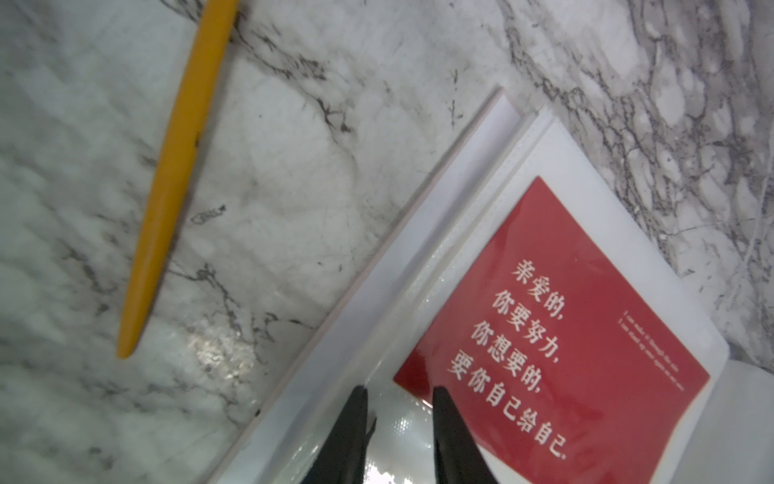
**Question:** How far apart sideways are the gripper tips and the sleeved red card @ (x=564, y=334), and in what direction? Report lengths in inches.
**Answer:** 2.8 in right

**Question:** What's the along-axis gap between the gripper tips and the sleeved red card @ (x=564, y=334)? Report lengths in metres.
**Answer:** 0.023 m

